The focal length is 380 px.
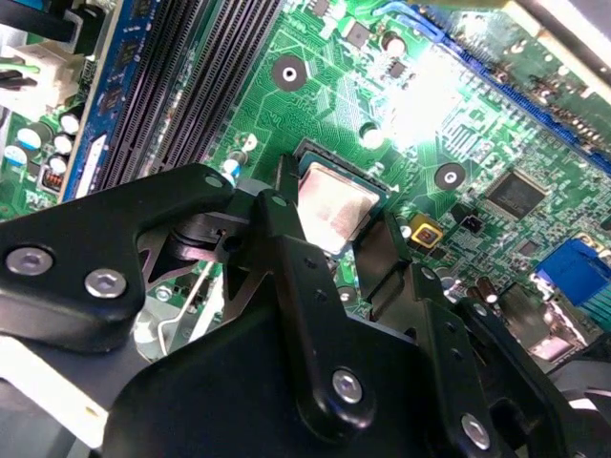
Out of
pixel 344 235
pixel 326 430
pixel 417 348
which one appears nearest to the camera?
pixel 326 430

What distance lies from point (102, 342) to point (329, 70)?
4.26 inches

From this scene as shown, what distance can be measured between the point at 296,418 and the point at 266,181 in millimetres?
104

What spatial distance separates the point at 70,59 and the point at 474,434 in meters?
0.146

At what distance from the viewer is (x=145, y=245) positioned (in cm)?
8.8

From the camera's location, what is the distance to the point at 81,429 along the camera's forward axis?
60 millimetres

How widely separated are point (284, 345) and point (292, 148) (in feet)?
0.293

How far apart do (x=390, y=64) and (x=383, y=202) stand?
0.170 feet

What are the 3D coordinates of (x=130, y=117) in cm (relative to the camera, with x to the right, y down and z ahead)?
(-6.2, -3.8, 13.3)

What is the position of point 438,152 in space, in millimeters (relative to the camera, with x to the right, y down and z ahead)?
(52, -29, 147)

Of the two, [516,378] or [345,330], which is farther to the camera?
[516,378]

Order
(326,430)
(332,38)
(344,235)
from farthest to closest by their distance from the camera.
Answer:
(344,235) > (332,38) > (326,430)

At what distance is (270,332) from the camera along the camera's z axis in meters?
0.075

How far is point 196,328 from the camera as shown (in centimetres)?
19.1

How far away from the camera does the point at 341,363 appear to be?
0.068 metres

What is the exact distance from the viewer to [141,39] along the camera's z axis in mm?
115

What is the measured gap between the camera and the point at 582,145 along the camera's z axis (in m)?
0.119

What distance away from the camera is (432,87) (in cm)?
13.4

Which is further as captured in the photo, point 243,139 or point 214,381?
point 243,139

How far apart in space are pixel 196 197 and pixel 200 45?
5.7 cm

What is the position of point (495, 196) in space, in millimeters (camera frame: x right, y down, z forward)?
(78, -12, 155)

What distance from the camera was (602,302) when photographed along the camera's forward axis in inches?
5.92

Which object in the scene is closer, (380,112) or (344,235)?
(380,112)
